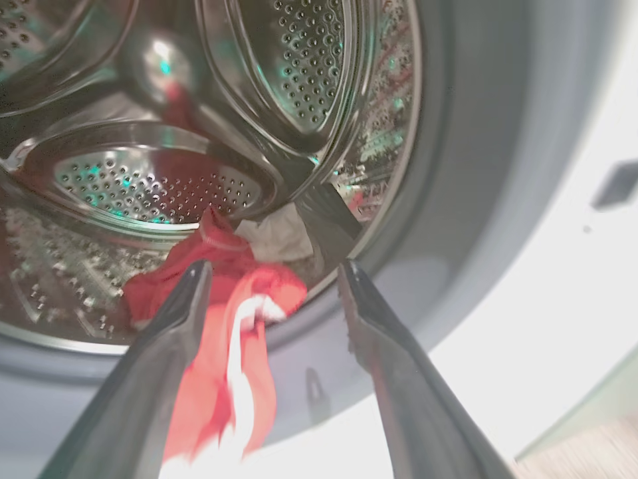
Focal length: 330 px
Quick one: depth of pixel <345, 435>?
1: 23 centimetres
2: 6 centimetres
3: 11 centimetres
1
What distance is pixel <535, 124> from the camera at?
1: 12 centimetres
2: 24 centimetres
1
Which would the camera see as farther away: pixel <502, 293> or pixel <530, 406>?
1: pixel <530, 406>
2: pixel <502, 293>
1
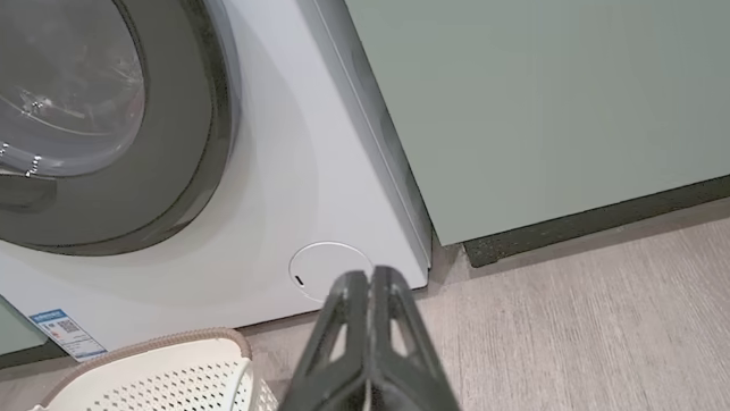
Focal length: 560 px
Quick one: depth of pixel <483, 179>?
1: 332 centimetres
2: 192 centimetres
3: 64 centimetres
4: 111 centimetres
3
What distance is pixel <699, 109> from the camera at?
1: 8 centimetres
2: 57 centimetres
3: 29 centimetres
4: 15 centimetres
2
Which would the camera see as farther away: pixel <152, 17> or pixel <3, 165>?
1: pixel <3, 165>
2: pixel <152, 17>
1
